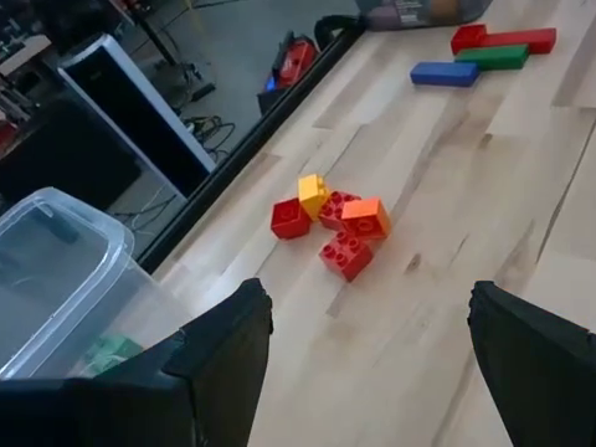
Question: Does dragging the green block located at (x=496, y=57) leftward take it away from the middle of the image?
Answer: no

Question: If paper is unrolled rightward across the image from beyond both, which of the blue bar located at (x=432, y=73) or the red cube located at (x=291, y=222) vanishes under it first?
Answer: the red cube

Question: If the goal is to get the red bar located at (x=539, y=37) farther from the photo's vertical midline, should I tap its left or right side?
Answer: left

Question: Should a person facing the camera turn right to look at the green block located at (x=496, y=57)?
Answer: no

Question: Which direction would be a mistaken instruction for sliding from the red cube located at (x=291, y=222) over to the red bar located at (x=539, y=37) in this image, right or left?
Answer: left

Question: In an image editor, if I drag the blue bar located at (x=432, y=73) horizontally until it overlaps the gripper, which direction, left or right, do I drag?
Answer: left

